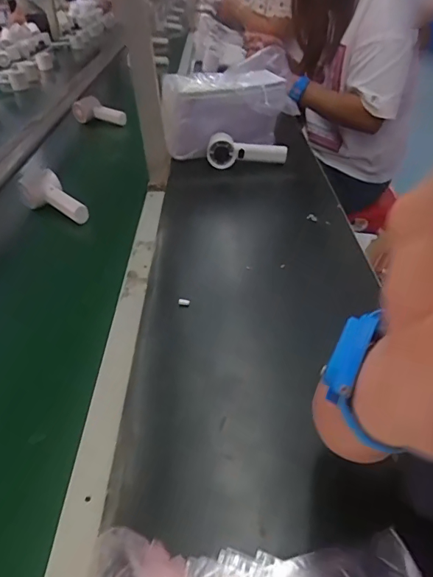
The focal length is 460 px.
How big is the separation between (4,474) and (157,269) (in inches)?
11.64

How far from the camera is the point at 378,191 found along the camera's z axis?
3.946 feet

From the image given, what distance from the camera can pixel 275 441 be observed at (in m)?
0.412

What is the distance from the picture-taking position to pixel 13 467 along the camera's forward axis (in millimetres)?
479

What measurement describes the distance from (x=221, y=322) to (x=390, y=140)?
75.1 centimetres

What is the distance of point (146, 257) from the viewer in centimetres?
63.8

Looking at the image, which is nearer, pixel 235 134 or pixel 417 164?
pixel 235 134

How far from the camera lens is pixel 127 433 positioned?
0.412m

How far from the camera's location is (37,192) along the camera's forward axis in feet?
2.523

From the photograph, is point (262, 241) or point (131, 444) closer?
point (131, 444)

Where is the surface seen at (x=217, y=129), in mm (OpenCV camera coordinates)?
(2, -308, 882)

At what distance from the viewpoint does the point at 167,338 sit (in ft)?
1.701

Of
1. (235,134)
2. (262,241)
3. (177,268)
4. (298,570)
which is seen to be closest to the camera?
(298,570)

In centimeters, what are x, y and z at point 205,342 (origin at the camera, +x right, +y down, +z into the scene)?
(-1.4, 6.4, 54.2)

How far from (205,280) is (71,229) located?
252 mm

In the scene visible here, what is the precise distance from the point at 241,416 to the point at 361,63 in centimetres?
100.6

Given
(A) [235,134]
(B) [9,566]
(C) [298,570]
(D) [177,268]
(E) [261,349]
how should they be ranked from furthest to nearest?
1. (A) [235,134]
2. (D) [177,268]
3. (E) [261,349]
4. (B) [9,566]
5. (C) [298,570]

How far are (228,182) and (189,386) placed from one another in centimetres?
50.4

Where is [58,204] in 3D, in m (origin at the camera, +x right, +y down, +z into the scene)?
(-0.261, -0.138, 0.755)

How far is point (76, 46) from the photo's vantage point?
1.928 m

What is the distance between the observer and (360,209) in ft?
4.112

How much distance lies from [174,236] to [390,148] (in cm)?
67.8

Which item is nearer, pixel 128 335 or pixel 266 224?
pixel 128 335
